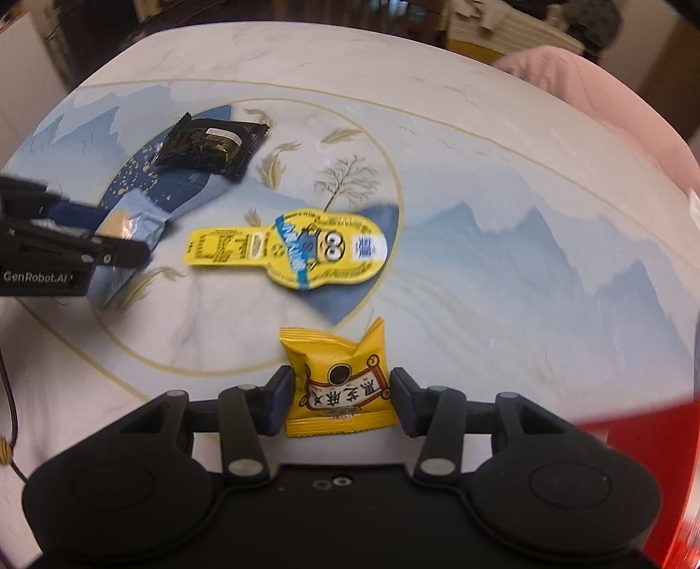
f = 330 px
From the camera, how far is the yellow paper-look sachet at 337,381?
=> around 13.6 cm
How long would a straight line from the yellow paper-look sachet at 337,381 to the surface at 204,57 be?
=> around 41.5 cm
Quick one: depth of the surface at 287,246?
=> around 18.8 cm
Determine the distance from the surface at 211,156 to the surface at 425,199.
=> around 15.8 cm
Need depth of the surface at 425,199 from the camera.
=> around 21.9 cm
